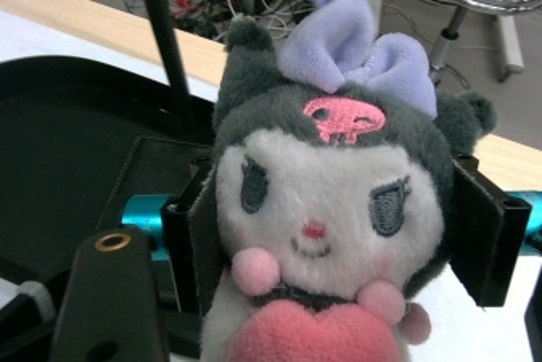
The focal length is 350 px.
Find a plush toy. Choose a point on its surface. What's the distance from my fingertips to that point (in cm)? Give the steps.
Where the fingertips would meet: at (329, 213), depth ≈ 11.2 cm
Plush toy: at (341, 134), depth ≈ 8.3 cm
Forward = object depth − fingertip depth = 8.3 − 11.2 = -2.9 cm
Right of the fingertips ≈ 0.1 cm
Down from the fingertips ≈ -2.0 cm
Straight-line distance = √(forward² + right² + down²) = √((-2.9)² + 0.1² + (-2.0)²) = 3.5 cm
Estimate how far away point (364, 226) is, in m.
0.078
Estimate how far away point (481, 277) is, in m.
0.082
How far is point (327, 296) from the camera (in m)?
0.077
